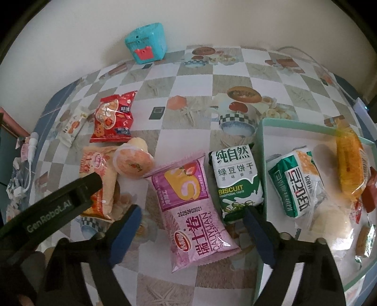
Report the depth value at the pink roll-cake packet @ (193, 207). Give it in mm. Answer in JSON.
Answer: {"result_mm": 109}
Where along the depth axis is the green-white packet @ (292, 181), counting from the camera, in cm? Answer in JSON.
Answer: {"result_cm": 11.0}
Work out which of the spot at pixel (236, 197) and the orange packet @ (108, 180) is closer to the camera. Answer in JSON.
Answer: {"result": "spot at pixel (236, 197)"}
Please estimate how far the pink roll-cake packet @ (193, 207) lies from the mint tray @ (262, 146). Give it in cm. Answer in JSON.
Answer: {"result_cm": 8.7}
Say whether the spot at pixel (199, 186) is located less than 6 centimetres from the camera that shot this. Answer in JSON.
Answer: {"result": false}
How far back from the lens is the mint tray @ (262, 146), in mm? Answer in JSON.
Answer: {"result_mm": 129}
